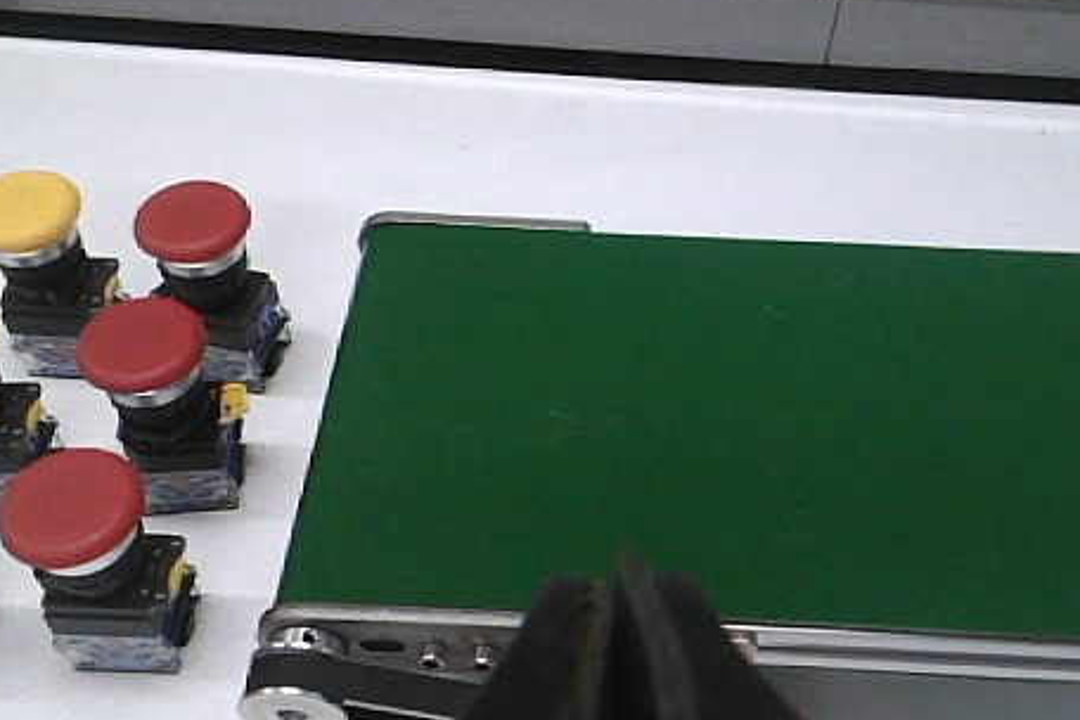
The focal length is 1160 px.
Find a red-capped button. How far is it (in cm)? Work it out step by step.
Location: (72, 508)
Edge pixels: (1, 510), (143, 510)
Span in pixels = 143 - 1 = 142 px
Real span ≈ 3.7 cm
Depth = focal length * real span / span in pixels = 1160 * 3.7 / 142 = 30.2 cm
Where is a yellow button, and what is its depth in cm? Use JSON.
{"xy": [24, 211], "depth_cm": 39.0}
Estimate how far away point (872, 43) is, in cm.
55.8
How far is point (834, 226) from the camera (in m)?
0.511
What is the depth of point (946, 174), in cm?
53.5
